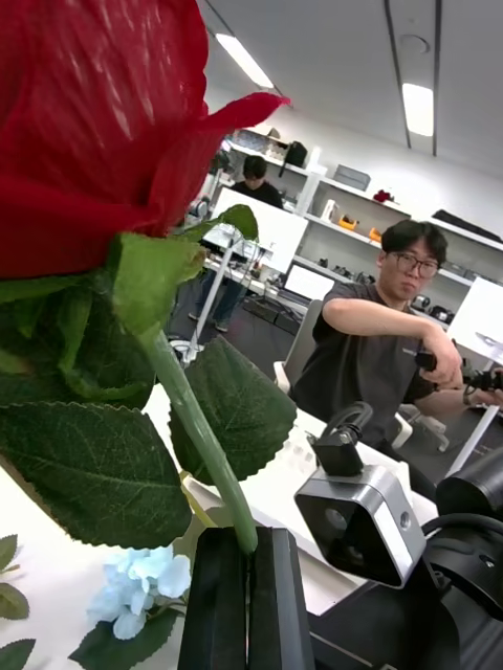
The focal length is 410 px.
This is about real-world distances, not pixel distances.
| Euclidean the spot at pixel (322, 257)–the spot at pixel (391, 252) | 368.5cm |
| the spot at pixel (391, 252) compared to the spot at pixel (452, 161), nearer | the spot at pixel (391, 252) |
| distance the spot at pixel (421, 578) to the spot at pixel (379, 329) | 82.5cm |
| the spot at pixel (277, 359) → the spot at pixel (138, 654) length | 338.1cm |
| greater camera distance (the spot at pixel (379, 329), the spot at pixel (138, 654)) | the spot at pixel (379, 329) |
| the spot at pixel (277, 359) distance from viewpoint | 376.3cm |
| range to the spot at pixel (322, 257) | 475.6cm |
